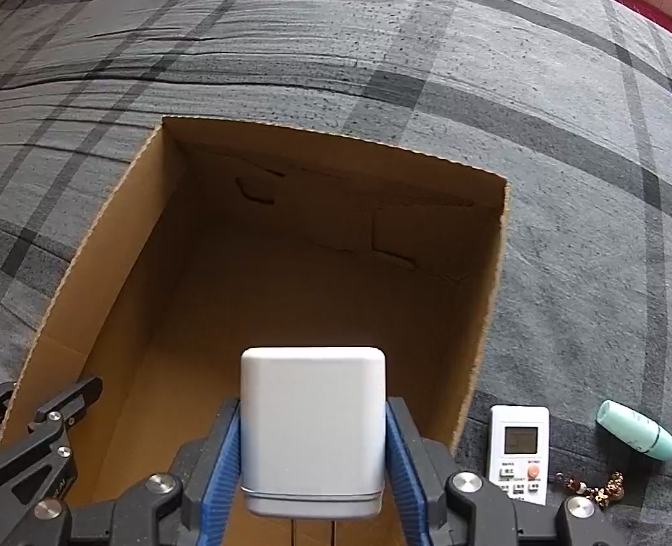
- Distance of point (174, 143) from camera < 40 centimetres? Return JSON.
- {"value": true}
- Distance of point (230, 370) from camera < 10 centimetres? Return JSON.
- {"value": false}
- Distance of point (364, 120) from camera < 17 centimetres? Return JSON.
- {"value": false}
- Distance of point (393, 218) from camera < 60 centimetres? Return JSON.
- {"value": true}
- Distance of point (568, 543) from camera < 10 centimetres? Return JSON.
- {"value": true}
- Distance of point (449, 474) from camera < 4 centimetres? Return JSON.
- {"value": false}
